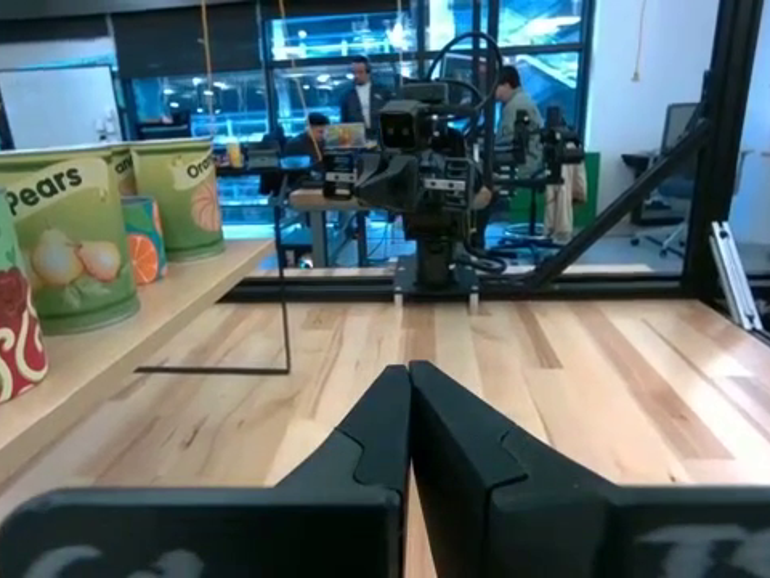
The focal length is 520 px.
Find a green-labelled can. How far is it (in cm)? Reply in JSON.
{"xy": [60, 183], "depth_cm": 26.5}
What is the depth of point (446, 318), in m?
0.698
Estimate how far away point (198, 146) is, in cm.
42.8
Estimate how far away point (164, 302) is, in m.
0.333
